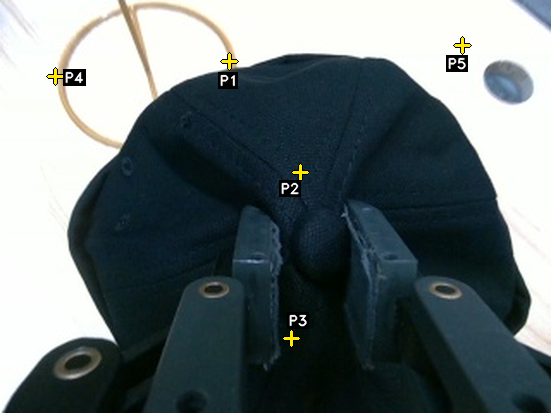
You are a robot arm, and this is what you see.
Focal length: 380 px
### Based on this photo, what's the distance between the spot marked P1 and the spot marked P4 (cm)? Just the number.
15.7

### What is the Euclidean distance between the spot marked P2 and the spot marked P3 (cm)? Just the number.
4.4

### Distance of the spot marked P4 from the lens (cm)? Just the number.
33.5

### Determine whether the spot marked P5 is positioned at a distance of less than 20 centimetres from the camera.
No

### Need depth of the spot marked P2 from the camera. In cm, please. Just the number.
10.5

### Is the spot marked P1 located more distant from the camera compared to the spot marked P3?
Yes

